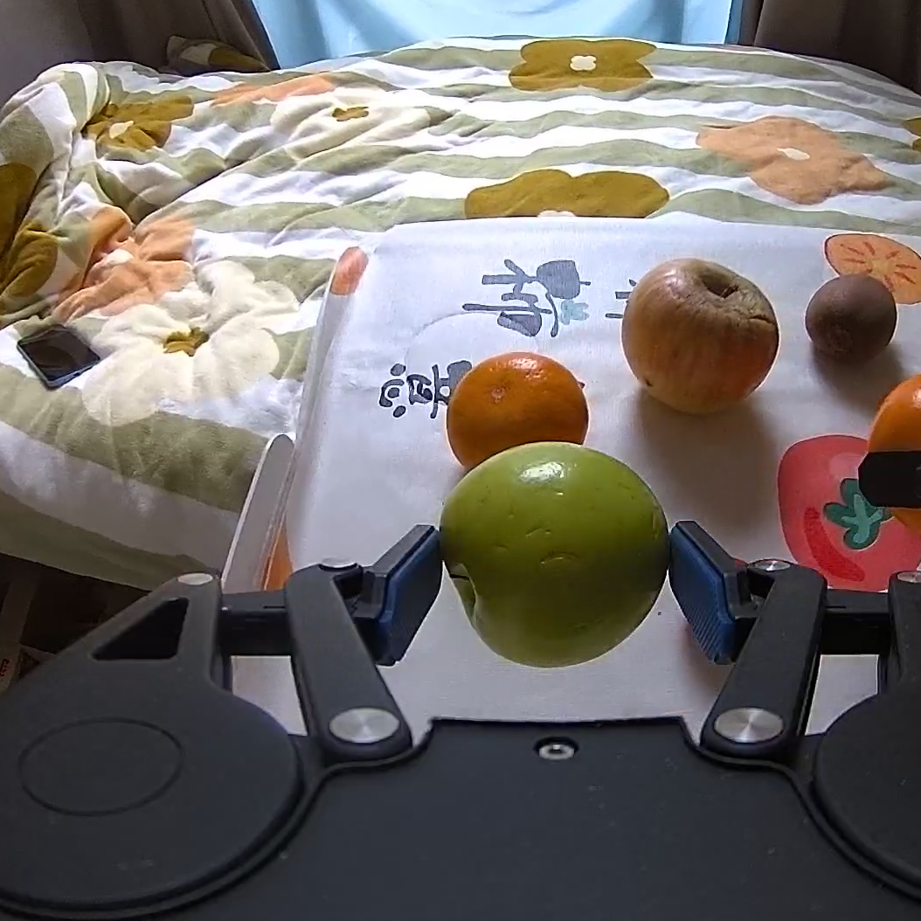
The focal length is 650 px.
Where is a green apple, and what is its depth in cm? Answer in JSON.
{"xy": [555, 540], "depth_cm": 12.9}
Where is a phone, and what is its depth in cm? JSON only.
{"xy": [54, 350], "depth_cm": 63.0}
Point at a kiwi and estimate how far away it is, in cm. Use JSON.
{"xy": [851, 315], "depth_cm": 32.1}
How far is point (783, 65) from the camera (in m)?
1.149
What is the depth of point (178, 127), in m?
0.949
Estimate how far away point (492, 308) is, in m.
0.368
